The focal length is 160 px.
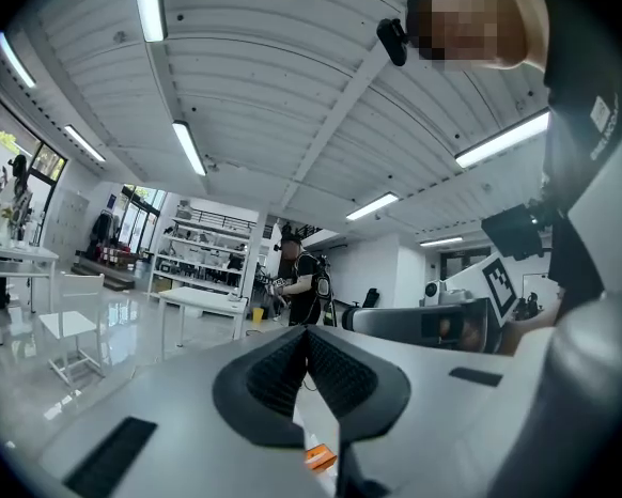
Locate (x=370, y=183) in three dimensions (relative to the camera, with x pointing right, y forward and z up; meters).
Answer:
(1.024, 2.561, 1.122)

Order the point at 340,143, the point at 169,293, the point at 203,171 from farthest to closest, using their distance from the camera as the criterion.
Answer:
the point at 203,171, the point at 340,143, the point at 169,293

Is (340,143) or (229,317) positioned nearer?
(340,143)

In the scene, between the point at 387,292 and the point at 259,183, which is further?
the point at 387,292

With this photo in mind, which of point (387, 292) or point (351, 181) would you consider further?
point (387, 292)

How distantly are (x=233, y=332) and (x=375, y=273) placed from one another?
13.172 feet

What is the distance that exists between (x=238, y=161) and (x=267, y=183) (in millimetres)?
750

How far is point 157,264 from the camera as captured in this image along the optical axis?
2.597 meters

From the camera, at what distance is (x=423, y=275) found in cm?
443.6

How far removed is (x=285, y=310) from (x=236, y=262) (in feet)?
5.747

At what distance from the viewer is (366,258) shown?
202.04 inches

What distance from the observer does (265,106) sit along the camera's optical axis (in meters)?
1.392

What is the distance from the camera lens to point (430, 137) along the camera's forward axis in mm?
1393

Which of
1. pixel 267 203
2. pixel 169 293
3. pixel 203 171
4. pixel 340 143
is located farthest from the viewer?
pixel 267 203

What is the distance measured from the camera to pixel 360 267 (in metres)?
5.256

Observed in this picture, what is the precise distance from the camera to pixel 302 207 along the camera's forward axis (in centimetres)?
398.3

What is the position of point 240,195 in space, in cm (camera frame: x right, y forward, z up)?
(-172.6, 364.4, 134.0)

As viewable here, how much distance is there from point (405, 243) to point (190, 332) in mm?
5213

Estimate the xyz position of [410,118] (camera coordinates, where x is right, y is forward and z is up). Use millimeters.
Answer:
(1066, 1249, 1361)

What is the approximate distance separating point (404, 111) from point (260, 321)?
4.075 meters

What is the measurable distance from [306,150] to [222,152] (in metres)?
1.386

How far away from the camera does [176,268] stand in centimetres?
292.3

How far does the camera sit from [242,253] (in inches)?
124.78
